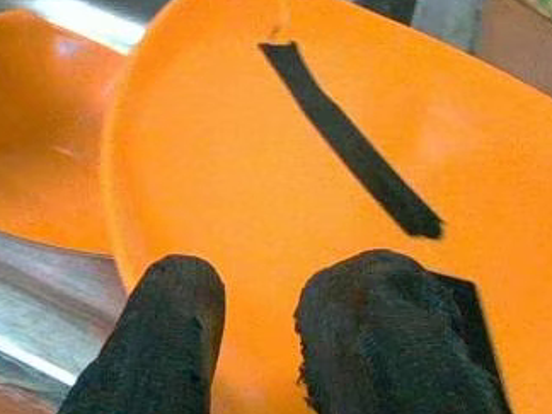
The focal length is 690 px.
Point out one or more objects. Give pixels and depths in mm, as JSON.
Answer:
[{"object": "orange plate", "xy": [467, 271], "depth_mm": 212}]

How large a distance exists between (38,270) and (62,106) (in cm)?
31.8

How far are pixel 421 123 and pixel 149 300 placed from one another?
19.2cm

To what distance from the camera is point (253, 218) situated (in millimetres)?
191

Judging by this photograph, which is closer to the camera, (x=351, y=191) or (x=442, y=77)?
(x=351, y=191)

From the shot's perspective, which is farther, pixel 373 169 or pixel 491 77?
pixel 491 77

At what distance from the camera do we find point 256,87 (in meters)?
0.236

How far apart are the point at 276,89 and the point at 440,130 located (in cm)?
6.6

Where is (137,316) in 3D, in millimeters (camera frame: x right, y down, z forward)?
(-17, 14, 84)

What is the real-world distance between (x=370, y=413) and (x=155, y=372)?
23 mm

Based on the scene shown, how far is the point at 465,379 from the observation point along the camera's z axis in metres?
0.070

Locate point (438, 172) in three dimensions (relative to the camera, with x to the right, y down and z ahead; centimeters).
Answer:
(5.6, -1.2, 24.4)

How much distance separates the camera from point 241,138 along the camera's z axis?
0.702ft

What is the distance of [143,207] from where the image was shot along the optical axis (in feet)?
0.559

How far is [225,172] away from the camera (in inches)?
7.82

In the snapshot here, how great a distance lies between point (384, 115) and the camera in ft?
0.843

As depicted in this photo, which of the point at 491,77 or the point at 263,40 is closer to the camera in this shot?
the point at 263,40

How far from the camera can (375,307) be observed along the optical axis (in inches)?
3.26
